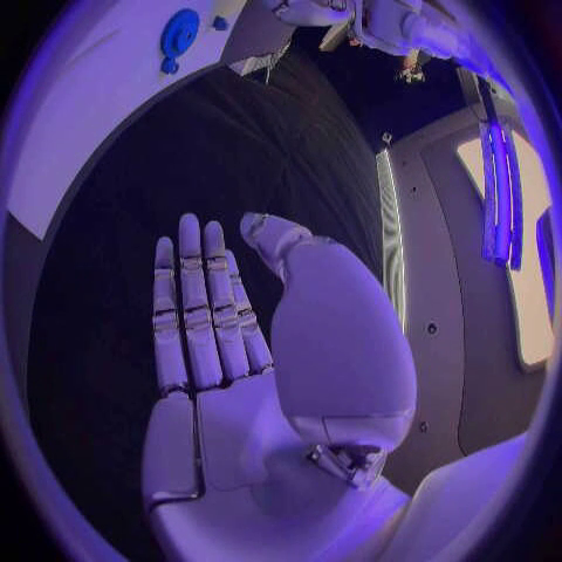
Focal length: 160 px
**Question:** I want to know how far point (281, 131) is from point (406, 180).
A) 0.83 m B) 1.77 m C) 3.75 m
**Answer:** B

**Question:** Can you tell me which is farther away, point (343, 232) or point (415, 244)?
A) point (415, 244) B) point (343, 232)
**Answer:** A

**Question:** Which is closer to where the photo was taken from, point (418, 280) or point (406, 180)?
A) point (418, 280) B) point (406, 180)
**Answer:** A

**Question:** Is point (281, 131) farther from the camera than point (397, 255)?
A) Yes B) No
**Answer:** B

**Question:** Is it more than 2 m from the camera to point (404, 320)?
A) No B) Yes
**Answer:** A

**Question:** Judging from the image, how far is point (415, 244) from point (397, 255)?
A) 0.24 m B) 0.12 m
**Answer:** A

